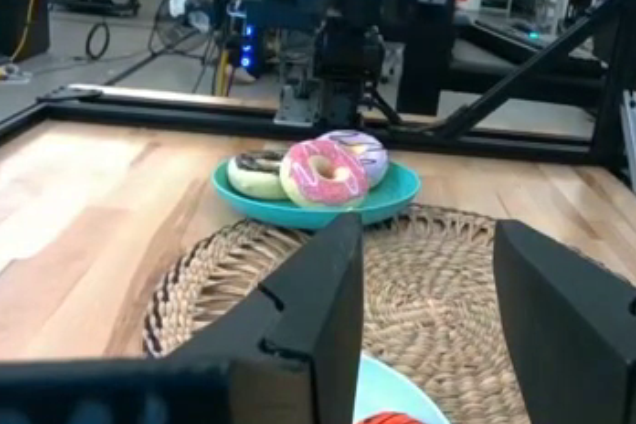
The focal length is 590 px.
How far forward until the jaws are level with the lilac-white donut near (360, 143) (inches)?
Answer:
14.8 in or so.
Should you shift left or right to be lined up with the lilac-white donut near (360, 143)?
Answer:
I'm going with left.
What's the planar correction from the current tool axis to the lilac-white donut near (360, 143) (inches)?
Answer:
Shift 1.2 in left and 4.7 in down.
